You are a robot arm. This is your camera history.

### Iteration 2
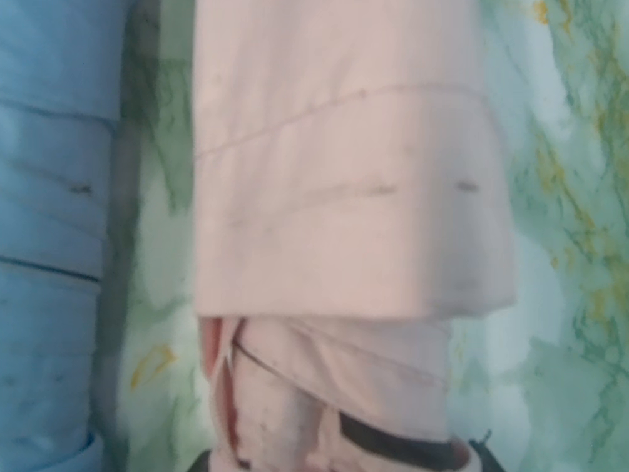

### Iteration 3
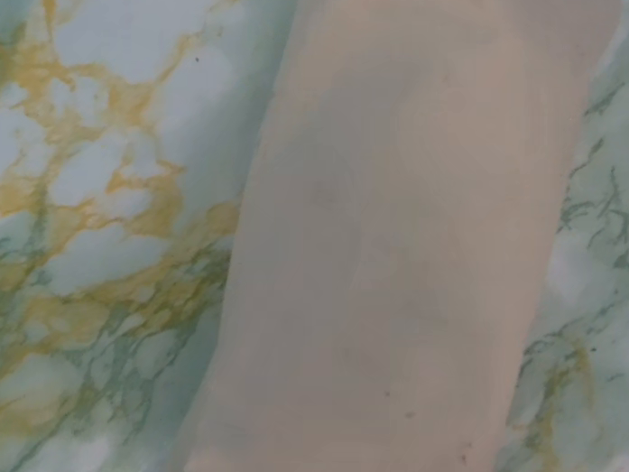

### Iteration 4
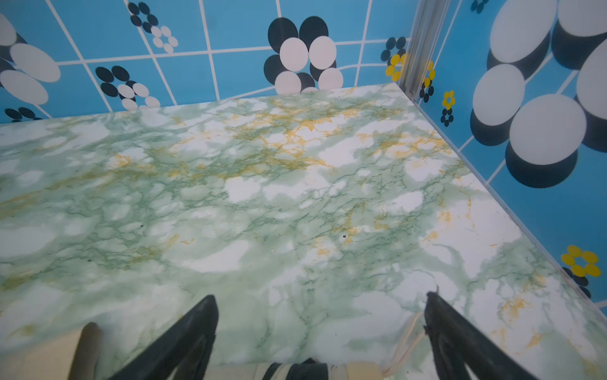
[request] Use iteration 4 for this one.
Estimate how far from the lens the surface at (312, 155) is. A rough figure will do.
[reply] Somewhere near 12 in.
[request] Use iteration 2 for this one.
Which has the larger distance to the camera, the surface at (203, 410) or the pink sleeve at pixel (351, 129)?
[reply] The surface at (203, 410) sits farther back.
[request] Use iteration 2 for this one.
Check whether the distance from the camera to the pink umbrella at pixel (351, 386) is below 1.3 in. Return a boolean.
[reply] False
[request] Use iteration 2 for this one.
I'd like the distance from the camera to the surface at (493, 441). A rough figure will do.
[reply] It's roughly 4 in from the lens.
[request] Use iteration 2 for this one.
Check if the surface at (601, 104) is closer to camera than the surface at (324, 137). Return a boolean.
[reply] False
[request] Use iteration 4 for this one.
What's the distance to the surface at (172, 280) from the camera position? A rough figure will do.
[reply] The depth is 8 in.
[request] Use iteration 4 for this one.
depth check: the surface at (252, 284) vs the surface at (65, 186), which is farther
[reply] The surface at (65, 186) is farther.
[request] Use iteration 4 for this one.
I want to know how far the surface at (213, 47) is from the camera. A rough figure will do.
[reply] 15 in from the camera.
